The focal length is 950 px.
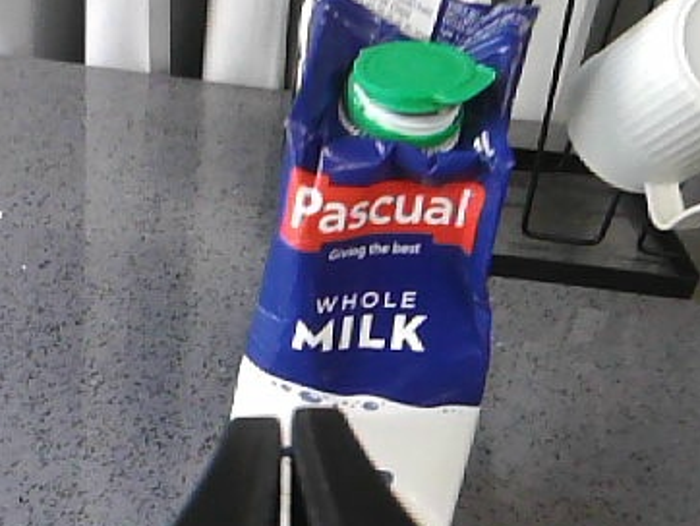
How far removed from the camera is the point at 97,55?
64.6 centimetres

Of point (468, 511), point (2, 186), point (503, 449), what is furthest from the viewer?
point (2, 186)

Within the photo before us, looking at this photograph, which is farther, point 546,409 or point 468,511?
point 546,409

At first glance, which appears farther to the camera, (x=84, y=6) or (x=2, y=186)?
(x=84, y=6)

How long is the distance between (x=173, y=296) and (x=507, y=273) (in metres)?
0.176

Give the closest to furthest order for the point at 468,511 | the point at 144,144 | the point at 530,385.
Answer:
the point at 468,511
the point at 530,385
the point at 144,144

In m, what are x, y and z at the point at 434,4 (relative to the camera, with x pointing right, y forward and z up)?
(0.023, 0.262, 0.072)

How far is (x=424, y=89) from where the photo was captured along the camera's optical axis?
8.70 inches

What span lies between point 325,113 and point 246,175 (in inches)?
13.05

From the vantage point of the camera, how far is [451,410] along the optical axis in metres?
0.258

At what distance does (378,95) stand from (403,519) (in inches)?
5.87

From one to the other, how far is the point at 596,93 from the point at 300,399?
27.6 cm

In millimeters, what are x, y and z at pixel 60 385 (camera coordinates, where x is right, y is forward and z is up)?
(-120, 392, -51)

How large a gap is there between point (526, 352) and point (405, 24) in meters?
0.236

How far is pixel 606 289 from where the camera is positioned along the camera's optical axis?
0.509 m

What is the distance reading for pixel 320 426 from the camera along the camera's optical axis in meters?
0.107

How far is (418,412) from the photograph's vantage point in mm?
257

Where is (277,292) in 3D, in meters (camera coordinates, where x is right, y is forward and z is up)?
(-0.018, 0.239, -0.008)

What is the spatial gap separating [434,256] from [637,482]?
203 millimetres

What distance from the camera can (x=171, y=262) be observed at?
473mm

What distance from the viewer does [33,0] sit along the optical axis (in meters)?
0.636

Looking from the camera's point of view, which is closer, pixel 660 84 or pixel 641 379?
pixel 660 84

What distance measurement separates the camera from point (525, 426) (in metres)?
0.413
